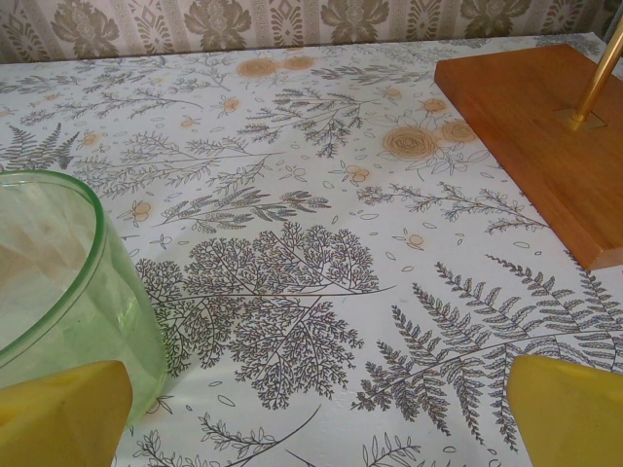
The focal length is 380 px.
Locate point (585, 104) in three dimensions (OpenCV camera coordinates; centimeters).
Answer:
(18.3, -8.7, 25.3)

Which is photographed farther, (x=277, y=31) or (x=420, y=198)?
(x=277, y=31)

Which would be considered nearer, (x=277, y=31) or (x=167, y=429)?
(x=167, y=429)

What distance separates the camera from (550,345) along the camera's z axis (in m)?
0.176

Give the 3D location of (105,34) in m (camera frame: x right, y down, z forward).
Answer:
(-0.222, -0.211, 0.399)

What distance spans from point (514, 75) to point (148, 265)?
1.004 feet

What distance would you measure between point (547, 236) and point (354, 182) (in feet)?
0.393

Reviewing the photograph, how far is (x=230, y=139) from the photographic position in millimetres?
295

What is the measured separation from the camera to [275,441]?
0.156 metres

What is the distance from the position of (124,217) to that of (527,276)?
243mm

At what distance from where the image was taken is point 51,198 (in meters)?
0.141

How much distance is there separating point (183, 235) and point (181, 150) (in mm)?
89

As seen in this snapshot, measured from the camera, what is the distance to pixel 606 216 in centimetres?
20.3

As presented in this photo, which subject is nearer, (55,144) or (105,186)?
(105,186)

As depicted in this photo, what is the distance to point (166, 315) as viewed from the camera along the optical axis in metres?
0.197

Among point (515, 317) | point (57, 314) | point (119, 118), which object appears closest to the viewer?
point (57, 314)

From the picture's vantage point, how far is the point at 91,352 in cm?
11.3

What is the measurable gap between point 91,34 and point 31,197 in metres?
0.349

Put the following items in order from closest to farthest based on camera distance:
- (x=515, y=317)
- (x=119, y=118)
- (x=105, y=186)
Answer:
(x=515, y=317), (x=105, y=186), (x=119, y=118)

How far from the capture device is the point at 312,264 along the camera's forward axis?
0.214m

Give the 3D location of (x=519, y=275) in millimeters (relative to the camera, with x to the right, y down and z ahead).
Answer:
(110, 23, 202)

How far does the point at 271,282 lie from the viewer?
0.207 meters

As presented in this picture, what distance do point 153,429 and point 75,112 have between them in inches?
11.62
